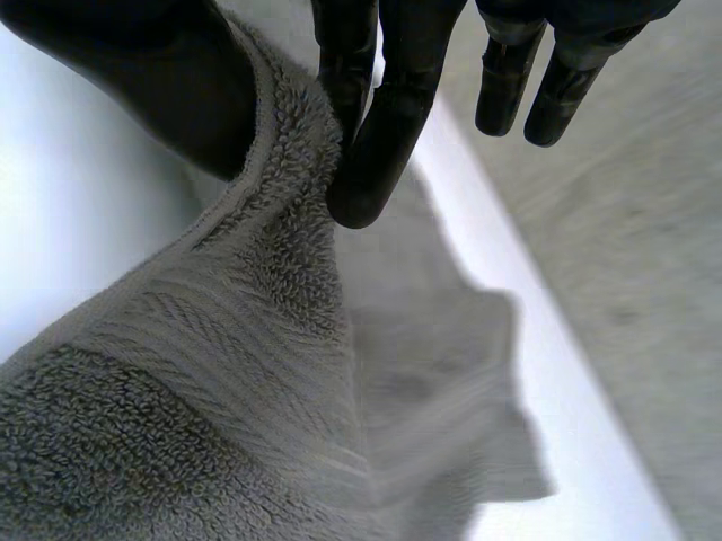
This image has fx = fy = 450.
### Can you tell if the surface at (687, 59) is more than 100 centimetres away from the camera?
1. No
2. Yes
1.

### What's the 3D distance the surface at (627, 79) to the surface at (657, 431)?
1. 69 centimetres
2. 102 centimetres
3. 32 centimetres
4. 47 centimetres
4.

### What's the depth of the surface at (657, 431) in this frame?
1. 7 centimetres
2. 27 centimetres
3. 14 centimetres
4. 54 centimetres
4.

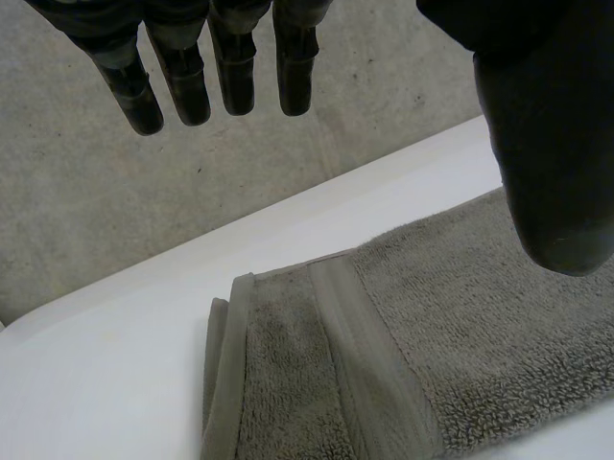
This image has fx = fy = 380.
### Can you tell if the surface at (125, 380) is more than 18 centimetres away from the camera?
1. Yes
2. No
1.

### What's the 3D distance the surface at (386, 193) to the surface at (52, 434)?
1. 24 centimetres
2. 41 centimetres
2.

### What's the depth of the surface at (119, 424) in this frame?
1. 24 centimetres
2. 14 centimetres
1.

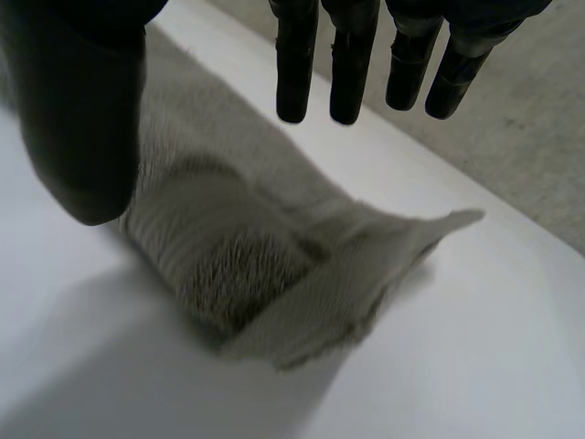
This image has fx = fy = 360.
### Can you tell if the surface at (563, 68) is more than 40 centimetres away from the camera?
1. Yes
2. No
1.

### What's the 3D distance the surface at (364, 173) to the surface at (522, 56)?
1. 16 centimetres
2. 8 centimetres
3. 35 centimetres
3.

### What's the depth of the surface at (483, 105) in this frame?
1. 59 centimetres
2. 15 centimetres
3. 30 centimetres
1.

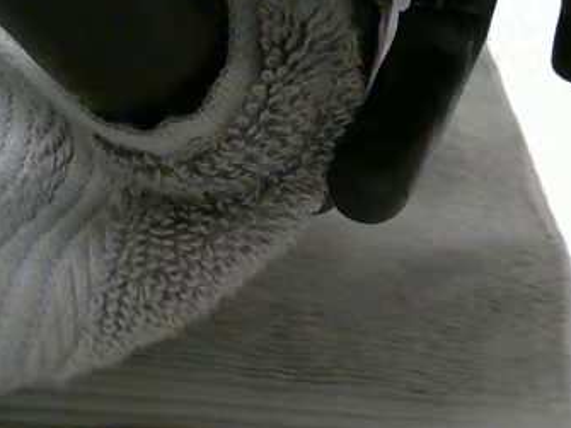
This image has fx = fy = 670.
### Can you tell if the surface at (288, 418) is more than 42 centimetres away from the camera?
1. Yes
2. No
2.

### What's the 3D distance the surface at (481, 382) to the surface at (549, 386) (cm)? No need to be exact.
3 centimetres

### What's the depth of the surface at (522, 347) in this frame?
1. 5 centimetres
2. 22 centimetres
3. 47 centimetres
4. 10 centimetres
2.

